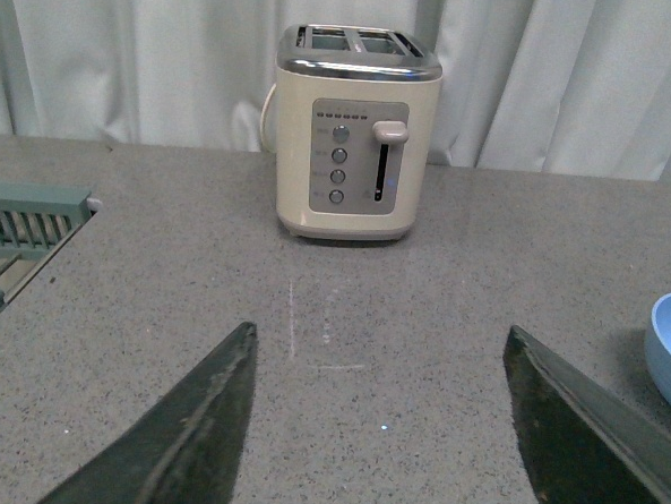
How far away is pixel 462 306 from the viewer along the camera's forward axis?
0.417 m

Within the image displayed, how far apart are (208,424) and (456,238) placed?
0.481m

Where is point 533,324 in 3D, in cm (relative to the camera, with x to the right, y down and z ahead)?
(17.6, 6.5, 40.1)

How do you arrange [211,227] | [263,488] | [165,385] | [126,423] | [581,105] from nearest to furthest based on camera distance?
[263,488] < [126,423] < [165,385] < [211,227] < [581,105]

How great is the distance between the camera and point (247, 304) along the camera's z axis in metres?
0.400

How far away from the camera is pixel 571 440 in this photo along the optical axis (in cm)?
7.4

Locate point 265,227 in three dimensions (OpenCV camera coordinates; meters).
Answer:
(-0.080, -0.028, 0.517)

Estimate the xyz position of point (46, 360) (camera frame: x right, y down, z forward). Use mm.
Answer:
(-215, 81, 332)

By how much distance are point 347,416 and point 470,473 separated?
0.084m

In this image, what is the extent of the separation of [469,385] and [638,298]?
0.235m

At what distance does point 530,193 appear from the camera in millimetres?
649

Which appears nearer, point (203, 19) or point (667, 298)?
point (667, 298)

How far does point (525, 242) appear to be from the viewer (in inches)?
20.68

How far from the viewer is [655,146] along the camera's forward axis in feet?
2.219

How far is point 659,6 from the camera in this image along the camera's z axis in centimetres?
56.8

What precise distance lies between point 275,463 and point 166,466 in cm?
23.6

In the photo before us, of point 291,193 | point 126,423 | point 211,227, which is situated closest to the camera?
point 126,423

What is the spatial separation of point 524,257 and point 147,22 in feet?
1.862

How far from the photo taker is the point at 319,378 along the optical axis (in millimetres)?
334

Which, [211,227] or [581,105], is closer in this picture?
[211,227]

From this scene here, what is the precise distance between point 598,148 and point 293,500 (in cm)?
66.7

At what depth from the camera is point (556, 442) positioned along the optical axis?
7.7 cm

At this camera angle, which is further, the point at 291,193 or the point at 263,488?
the point at 291,193
